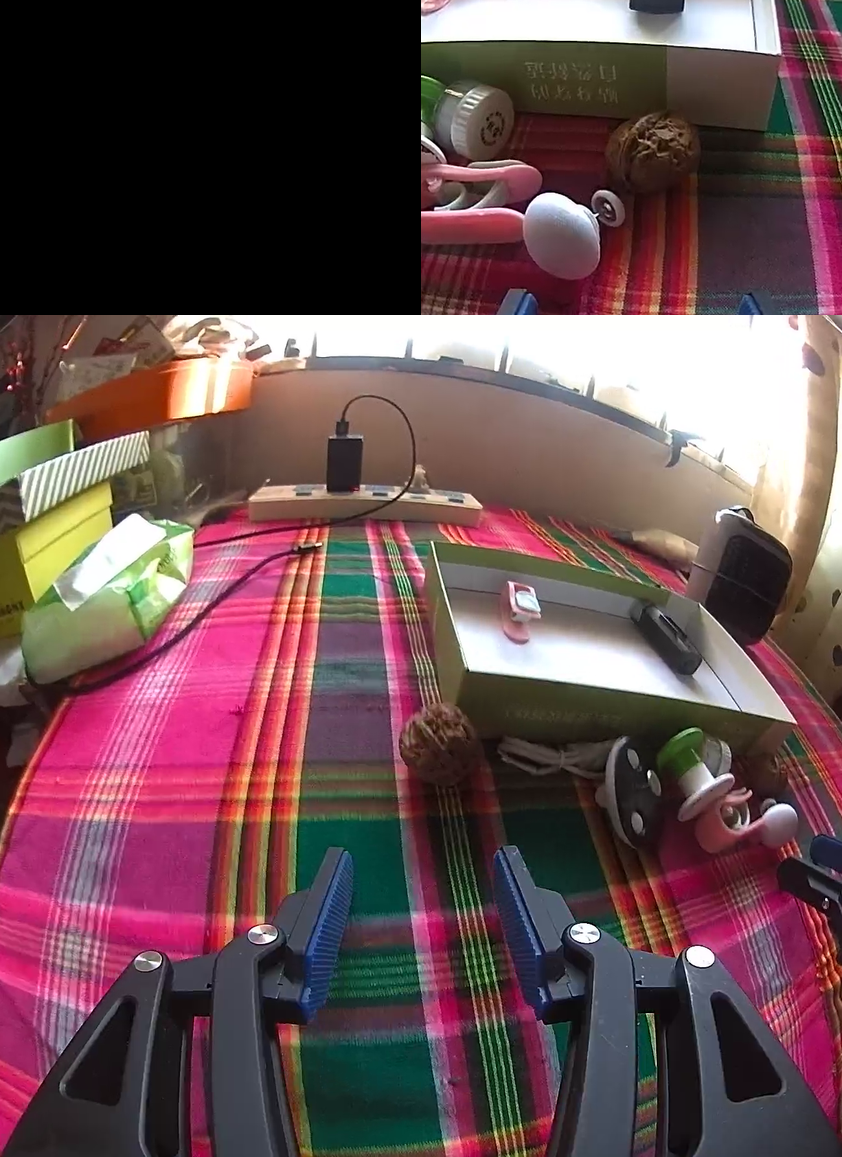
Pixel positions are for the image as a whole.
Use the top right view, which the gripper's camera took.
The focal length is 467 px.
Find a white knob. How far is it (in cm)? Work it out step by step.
Position in the image: (561, 233)
Opposite edges: (560, 278), (562, 195)
Apparent size = sqrt((562 - 560)^2 + (278 - 195)^2) = 83 px
Actual size: about 2.3 cm
Depth = focal length * actual size / apparent size = 467 * 2.3 / 83 = 12.9 cm
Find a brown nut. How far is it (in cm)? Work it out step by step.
Position in the image: (653, 152)
Opposite edges: (605, 159), (700, 146)
Apparent size = sqrt((700 - 605)^2 + (159 - 146)^2) = 96 px
Actual size: about 2.9 cm
Depth = focal length * actual size / apparent size = 467 * 2.9 / 96 = 14.1 cm
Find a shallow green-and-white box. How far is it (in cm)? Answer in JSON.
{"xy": [713, 87], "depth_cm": 15.5}
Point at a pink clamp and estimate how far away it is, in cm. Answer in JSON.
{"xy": [463, 206], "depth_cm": 13.8}
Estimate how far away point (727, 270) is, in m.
0.134
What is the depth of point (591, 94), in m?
0.165
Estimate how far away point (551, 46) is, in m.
0.150
